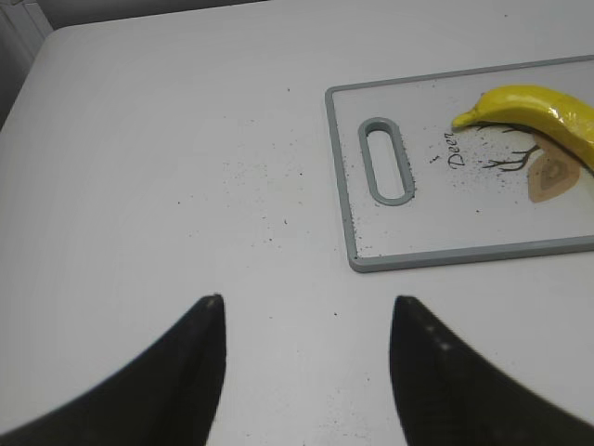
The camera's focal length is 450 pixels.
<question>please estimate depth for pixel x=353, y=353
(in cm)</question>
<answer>It's roughly 33.1 centimeters from the lens.</answer>
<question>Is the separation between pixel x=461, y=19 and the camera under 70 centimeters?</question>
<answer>yes</answer>
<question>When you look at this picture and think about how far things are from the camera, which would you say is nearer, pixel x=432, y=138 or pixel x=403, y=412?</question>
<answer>Pretty sure it's pixel x=403, y=412.</answer>
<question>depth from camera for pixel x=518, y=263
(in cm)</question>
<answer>36.1 centimeters, roughly.</answer>
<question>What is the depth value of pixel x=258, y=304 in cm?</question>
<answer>Around 36.2 centimeters.</answer>
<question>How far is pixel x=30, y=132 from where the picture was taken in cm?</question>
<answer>About 51.5 centimeters.</answer>
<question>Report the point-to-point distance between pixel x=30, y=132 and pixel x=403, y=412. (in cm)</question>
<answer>Around 53.9 centimeters, point to point.</answer>
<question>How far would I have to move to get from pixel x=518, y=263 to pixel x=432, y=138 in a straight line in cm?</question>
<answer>It comes to 14.2 centimeters.</answer>
